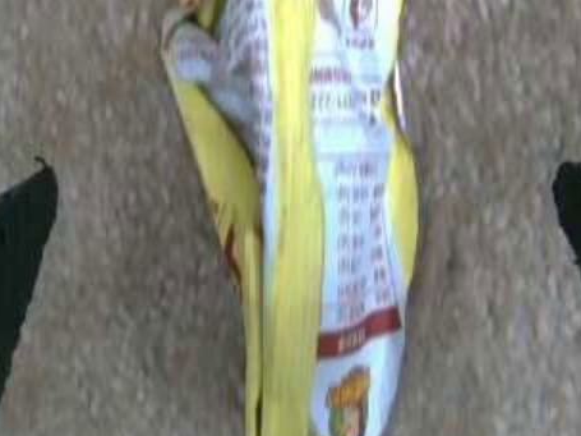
Query: How far off is the yellow snack wrapper at (x=309, y=220) from whoever took this picture?
Options: 7.6 cm | 2.8 cm | 12.5 cm | 4.6 cm
Result: 12.5 cm
Query: Tell me how far it is between the yellow snack wrapper at (x=309, y=220) and the spot at (x=511, y=209).
Options: 5.8 cm | 2.8 cm | 12.0 cm | 1.4 cm
Result: 5.8 cm
Query: What's the depth of the spot at (x=347, y=0) in this frame?
Options: 7.0 cm | 13.9 cm | 1.8 cm | 3.6 cm
Result: 13.9 cm
Query: how far away is the spot at (x=198, y=398) from the spot at (x=346, y=140)
Options: 23.4 cm | 6.0 cm | 11.9 cm
Result: 6.0 cm
Query: Determine whether the spot at (x=528, y=160) is positioned farther from the camera than the spot at (x=346, y=140).
Options: Yes | No
Result: Yes
Query: Give me the range from the camera to the spot at (x=511, y=209).
Options: 15.5 cm | 8.6 cm | 27.8 cm | 49.9 cm
Result: 15.5 cm
Query: What is the true 3D distance from the spot at (x=528, y=160) to the spot at (x=175, y=313)?
Options: 9.1 cm | 19.3 cm | 4.3 cm
Result: 9.1 cm
